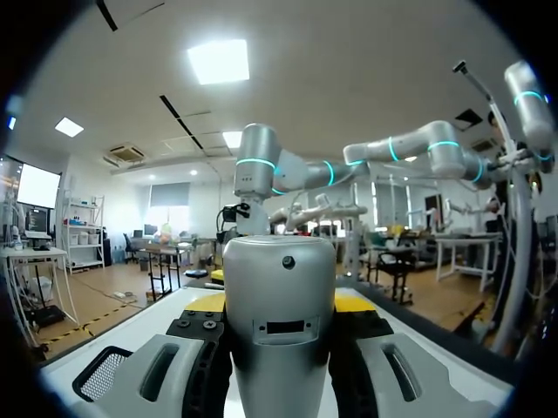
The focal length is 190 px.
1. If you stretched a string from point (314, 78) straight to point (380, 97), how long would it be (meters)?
0.96 m
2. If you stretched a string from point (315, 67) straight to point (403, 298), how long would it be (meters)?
2.86 m
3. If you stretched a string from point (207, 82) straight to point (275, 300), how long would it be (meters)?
2.29 m
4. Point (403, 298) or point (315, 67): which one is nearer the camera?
point (315, 67)
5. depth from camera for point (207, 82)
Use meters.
1.55 m
